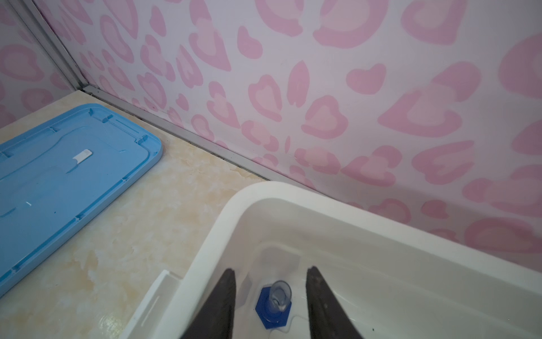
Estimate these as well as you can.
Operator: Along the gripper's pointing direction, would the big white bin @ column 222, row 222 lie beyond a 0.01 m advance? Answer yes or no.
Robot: yes
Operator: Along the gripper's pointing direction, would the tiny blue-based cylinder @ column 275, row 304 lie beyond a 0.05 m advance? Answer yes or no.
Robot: yes
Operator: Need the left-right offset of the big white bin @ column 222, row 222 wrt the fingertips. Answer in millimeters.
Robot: left 27
